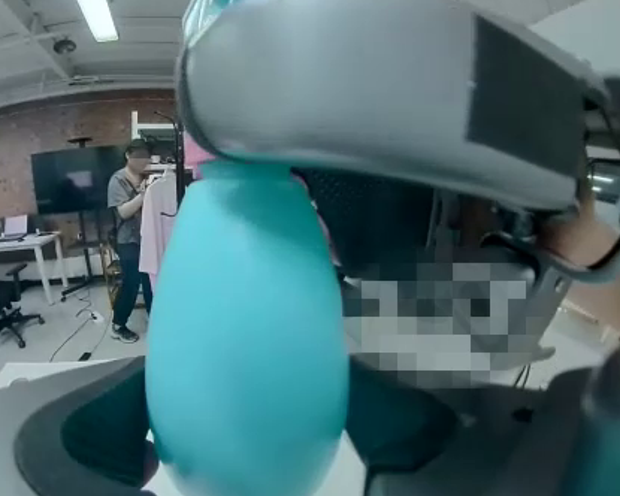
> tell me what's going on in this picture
a smooth teal object is close to the camera between dark gripper fingers, with a room behind it that has a brick wall, a dark screen and a desk.
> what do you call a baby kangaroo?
a baby kangaroo is called a joey.
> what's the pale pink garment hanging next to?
it's hanging next to the person in the grey top.
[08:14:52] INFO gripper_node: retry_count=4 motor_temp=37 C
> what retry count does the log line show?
the log line shows a retry count of 4.
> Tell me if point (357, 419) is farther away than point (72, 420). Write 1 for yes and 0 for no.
1
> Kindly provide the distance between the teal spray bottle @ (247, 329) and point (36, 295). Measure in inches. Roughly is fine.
139 inches
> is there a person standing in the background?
yes, someone is standing off to the left in the background.
